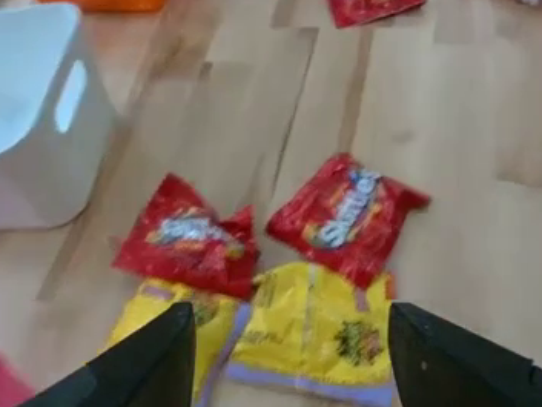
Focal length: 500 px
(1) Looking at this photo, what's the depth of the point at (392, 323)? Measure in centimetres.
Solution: about 10.6 cm
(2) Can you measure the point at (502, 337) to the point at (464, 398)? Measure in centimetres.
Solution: about 19.7 cm
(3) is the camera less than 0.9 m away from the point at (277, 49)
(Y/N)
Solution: Y
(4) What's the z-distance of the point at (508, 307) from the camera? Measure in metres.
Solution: about 0.257 m
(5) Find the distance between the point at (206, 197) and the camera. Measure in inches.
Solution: about 12.9 in
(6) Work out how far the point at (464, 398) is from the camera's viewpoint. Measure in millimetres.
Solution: about 75 mm
